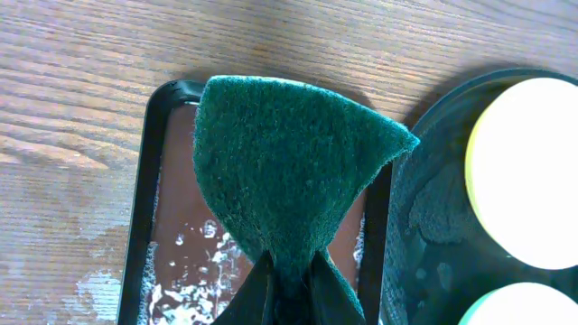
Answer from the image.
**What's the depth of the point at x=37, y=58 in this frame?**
0.223 m.

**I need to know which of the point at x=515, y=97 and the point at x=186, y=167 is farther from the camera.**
The point at x=515, y=97.

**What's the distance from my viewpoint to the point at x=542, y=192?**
0.297 m.

